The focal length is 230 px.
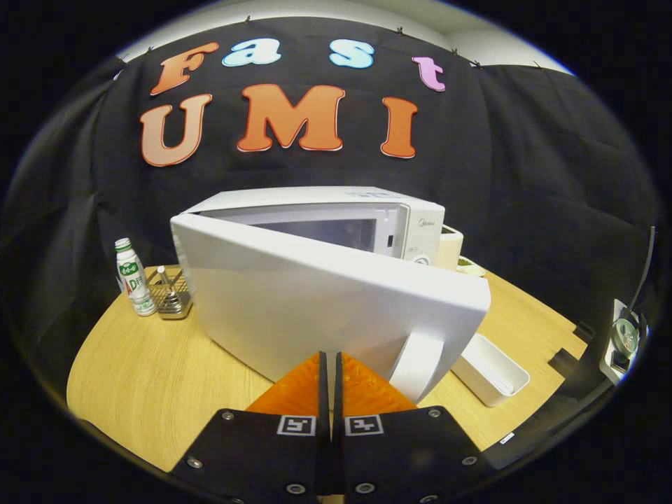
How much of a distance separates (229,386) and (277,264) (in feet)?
0.811

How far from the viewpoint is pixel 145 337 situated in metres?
0.301

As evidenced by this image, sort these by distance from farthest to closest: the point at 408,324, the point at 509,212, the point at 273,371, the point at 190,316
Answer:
the point at 509,212 > the point at 190,316 > the point at 273,371 > the point at 408,324

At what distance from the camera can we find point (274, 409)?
7.5 cm

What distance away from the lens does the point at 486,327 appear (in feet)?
1.150

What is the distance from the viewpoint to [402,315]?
11.7cm

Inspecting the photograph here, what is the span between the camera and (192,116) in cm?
52.5

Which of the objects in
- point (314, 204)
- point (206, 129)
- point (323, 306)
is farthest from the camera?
point (206, 129)

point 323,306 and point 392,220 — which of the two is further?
point 392,220

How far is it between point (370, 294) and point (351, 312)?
21 mm

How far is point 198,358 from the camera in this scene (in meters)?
0.283

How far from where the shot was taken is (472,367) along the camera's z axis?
22.6 centimetres

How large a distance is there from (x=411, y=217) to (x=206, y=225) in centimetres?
26.8

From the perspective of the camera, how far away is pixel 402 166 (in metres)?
0.791

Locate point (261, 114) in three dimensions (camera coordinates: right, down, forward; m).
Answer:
(-0.236, -0.517, 0.588)

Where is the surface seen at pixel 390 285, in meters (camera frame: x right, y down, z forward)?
(0.028, 0.020, 0.115)

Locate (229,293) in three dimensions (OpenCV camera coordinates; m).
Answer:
(-0.102, 0.045, 0.199)

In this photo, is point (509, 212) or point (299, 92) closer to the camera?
point (299, 92)

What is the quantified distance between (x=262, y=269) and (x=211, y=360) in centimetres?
26.4

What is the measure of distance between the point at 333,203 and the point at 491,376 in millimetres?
380

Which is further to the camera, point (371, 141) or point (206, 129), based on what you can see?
point (371, 141)

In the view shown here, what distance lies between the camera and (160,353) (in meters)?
0.273

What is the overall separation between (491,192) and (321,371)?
1.185 meters
